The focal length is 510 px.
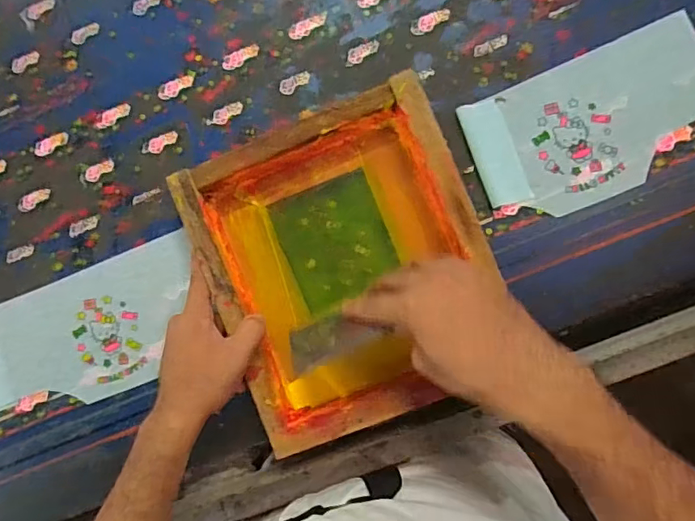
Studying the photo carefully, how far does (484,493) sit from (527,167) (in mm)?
310

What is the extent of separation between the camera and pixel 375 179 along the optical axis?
51.2cm

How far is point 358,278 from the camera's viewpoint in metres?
0.507

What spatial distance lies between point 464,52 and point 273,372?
14.58 inches

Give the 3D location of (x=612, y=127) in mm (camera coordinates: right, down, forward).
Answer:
(253, -128, 509)

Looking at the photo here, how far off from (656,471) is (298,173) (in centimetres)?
37.1

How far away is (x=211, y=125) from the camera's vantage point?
20.78 inches

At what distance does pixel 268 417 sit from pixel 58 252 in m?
0.292

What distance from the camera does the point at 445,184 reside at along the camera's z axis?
0.465m

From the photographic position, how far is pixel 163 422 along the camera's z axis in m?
0.411

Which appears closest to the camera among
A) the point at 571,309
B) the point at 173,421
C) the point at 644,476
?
the point at 644,476

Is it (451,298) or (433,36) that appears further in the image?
(433,36)

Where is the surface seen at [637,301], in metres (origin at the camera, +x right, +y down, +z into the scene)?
(0.279, 0.039, 0.514)

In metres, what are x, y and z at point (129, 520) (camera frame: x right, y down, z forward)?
(-0.167, 0.199, 0.375)

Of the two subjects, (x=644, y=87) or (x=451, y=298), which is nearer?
(x=451, y=298)

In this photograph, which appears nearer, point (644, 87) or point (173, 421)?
point (173, 421)

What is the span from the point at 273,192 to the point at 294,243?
0.057 metres

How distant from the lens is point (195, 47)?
1.763 ft

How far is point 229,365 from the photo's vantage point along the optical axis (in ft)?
1.422

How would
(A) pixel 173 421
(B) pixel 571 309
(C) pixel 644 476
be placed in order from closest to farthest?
(C) pixel 644 476
(A) pixel 173 421
(B) pixel 571 309

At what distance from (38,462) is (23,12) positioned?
499mm

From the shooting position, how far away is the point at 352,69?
20.73 inches

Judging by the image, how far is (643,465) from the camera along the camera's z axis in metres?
0.309
